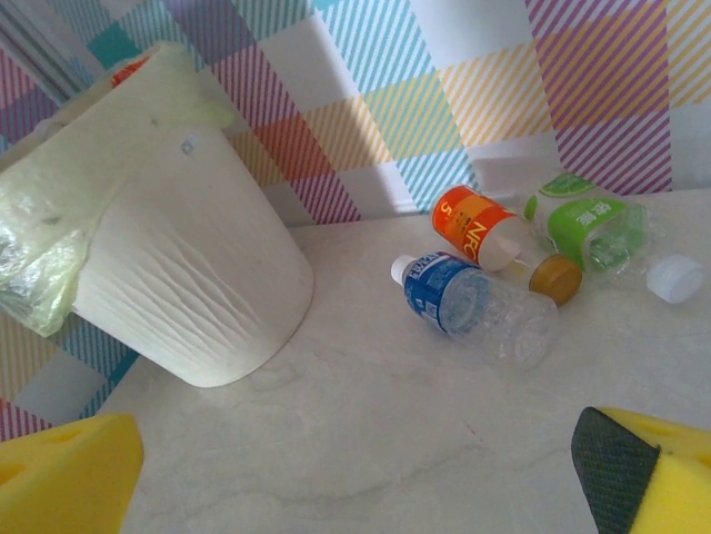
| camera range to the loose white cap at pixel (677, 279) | 0.30 m |
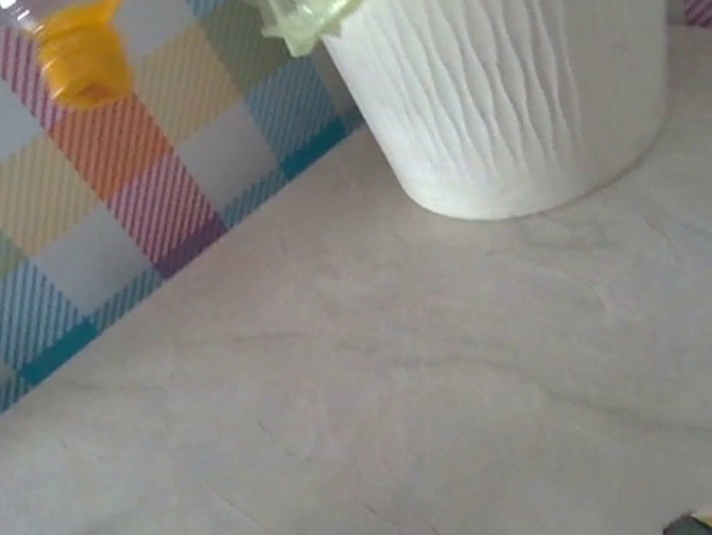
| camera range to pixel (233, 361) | 0.53 m |
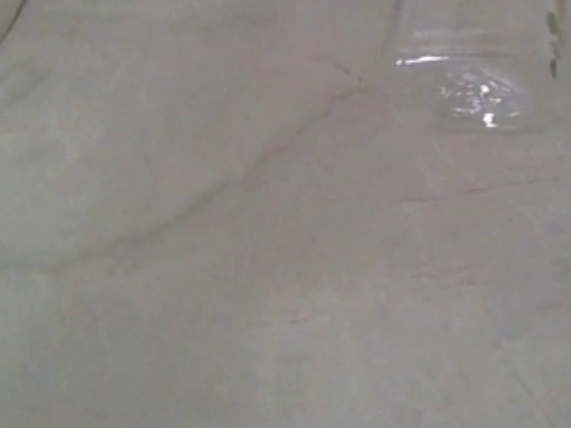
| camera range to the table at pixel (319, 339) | 0.30 m |
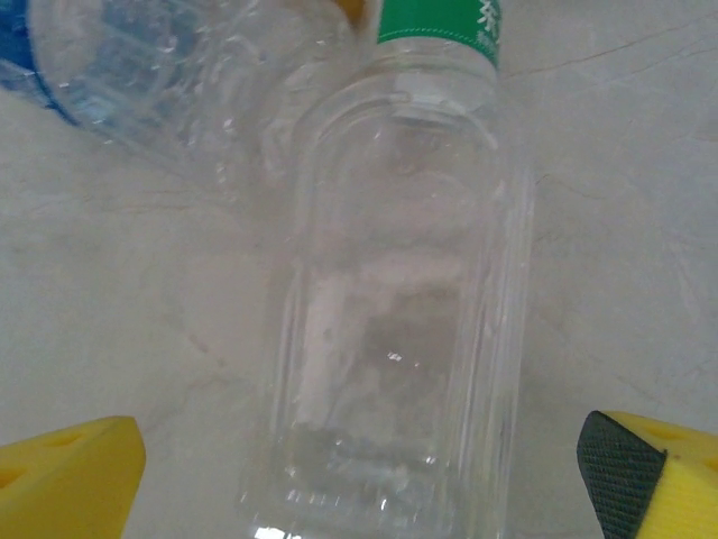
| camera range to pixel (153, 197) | 0.17 m |
